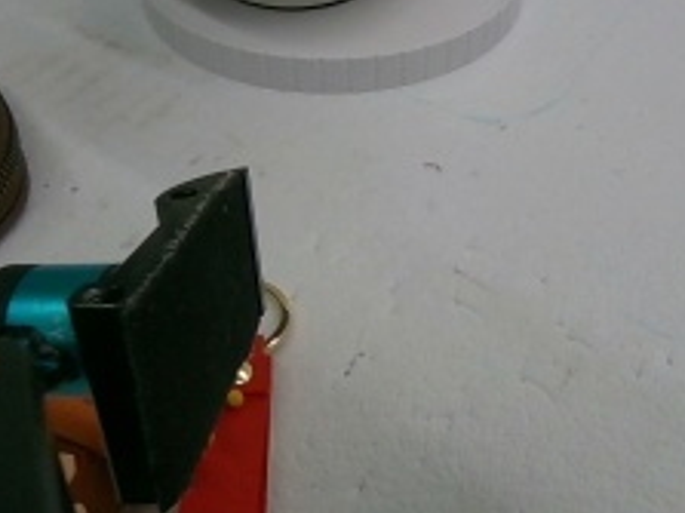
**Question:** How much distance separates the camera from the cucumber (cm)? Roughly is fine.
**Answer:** I'd need a view that shows the cucumber, and this one doesn't.

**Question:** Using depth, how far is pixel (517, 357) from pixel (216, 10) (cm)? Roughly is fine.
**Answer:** 18 cm

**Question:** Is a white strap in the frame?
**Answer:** No

